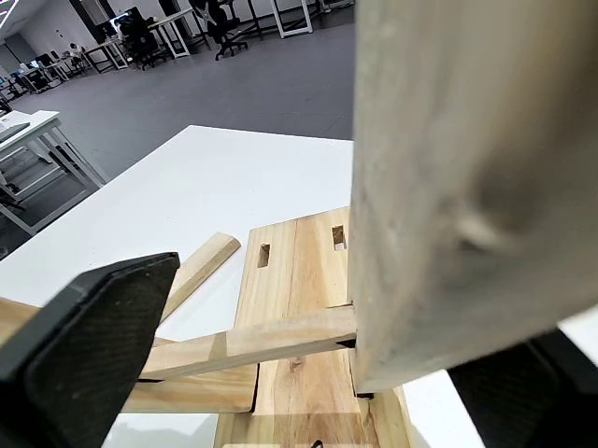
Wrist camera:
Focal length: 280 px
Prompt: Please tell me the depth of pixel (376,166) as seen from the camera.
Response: Depth: 62 mm.

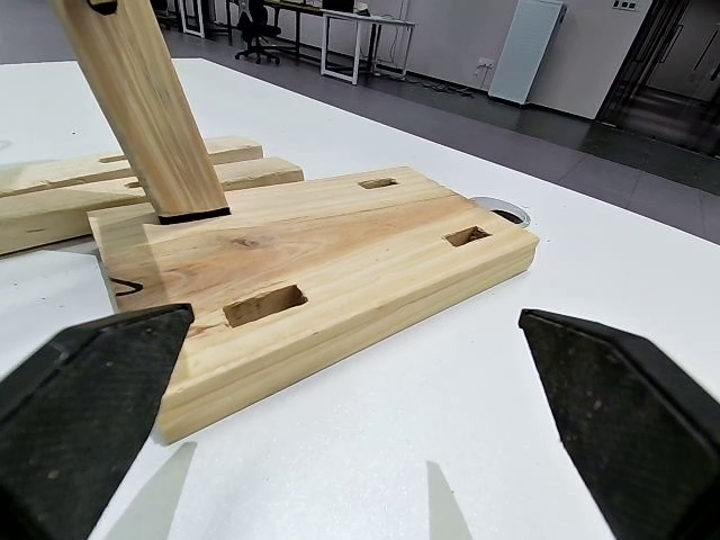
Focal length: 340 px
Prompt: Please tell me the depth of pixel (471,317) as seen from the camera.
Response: Depth: 196 mm.

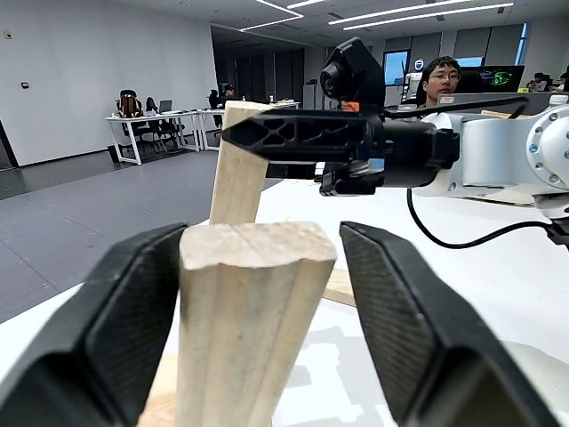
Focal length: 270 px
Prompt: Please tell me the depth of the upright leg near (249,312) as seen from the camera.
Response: Depth: 82 mm.

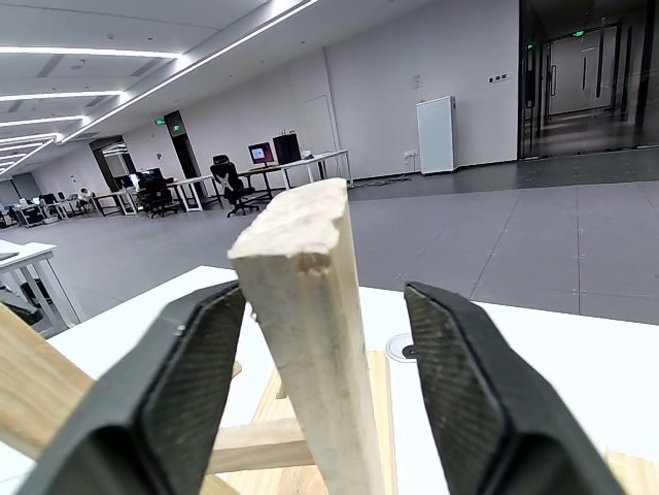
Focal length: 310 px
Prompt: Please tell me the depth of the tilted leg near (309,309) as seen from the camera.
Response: Depth: 78 mm.

